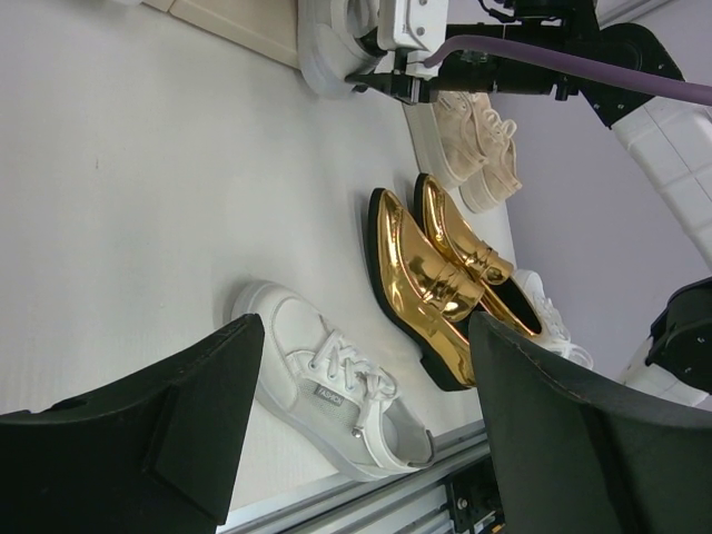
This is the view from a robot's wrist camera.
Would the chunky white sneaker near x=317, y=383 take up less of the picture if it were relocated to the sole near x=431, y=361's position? yes
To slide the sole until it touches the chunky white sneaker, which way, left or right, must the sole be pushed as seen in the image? left
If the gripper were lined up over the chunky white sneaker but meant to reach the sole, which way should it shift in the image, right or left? right
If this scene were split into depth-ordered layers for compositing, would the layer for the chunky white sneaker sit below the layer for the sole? no
